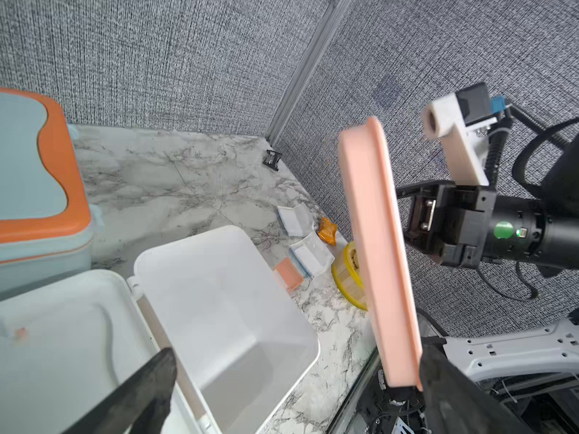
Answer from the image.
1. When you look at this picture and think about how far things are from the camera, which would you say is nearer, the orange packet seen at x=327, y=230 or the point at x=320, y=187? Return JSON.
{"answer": "orange packet seen at x=327, y=230"}
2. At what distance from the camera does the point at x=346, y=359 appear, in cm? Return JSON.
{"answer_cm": 47.9}
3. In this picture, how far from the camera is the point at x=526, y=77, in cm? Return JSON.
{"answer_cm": 50.7}
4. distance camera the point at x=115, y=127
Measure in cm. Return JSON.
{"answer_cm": 53.9}
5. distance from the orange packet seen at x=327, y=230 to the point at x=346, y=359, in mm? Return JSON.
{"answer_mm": 320}
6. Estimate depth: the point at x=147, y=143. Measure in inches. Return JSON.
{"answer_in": 22.0}
